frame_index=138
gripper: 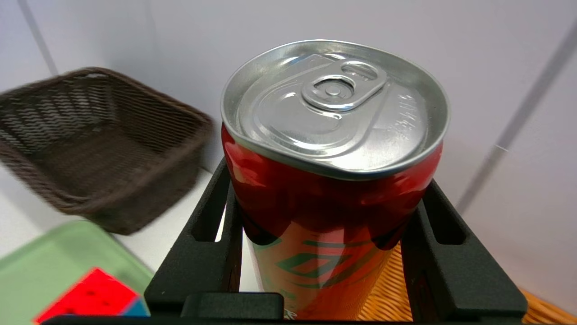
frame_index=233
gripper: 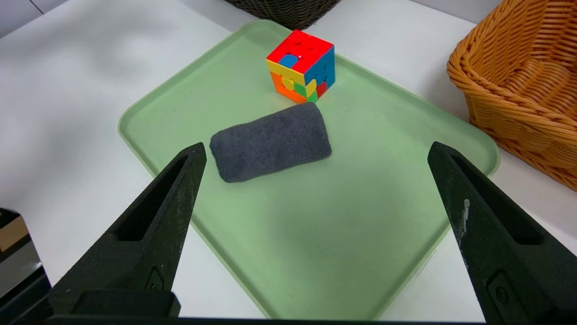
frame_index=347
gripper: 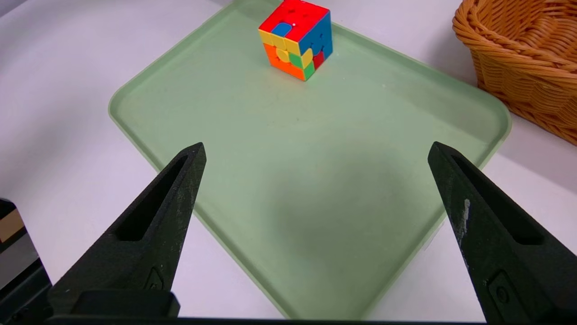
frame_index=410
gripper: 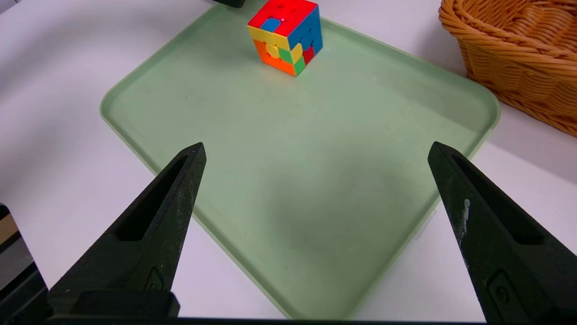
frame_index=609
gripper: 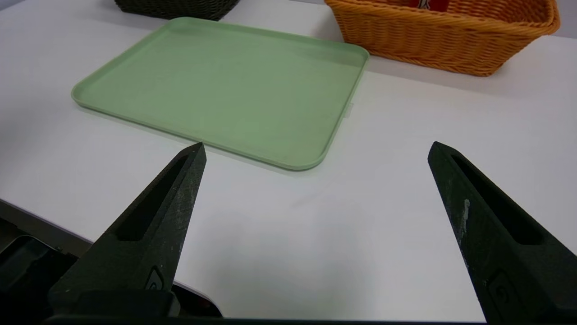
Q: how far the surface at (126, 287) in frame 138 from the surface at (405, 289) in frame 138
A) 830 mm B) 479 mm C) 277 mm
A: C
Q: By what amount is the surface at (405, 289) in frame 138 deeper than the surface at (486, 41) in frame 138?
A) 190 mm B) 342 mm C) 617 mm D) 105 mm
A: D
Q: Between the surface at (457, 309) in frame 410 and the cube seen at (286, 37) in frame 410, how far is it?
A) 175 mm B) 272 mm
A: B
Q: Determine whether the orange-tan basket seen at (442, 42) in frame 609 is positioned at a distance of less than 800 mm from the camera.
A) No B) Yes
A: B
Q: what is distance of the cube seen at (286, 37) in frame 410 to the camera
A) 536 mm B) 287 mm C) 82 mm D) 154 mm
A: B
